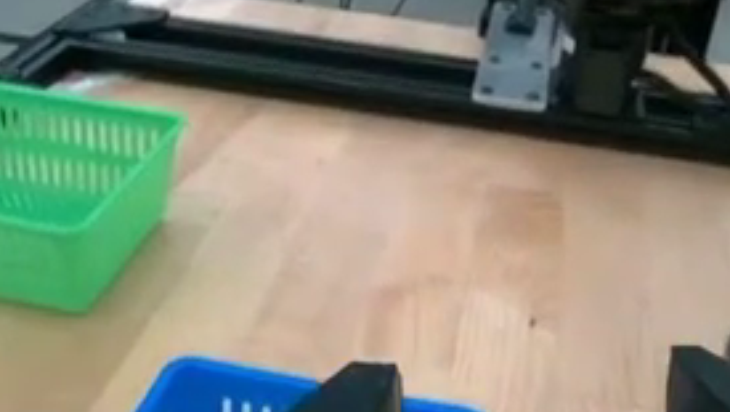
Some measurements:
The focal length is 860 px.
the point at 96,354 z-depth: 15.1 inches
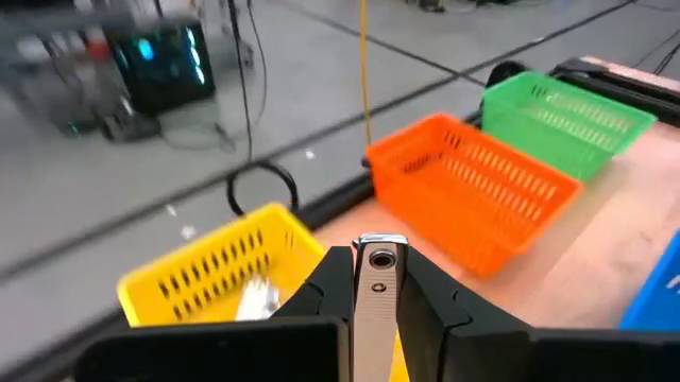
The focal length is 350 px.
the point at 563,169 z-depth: 14.4 inches
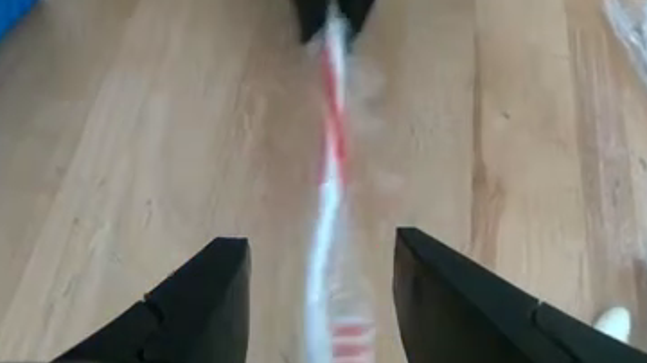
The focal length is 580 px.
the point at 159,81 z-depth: 7.8 inches
